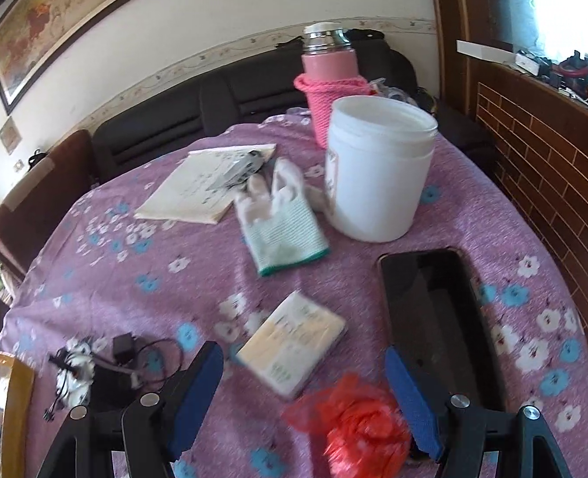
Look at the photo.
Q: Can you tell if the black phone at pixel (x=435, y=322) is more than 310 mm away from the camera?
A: no
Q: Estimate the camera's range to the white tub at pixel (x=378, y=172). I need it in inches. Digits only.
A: 7
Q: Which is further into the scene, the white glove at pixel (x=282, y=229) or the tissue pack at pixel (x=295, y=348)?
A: white glove
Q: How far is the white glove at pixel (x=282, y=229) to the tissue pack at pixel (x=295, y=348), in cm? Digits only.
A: 11
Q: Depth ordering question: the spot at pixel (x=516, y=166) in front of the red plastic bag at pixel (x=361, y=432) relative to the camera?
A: no
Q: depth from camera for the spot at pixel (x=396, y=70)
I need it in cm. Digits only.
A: 107
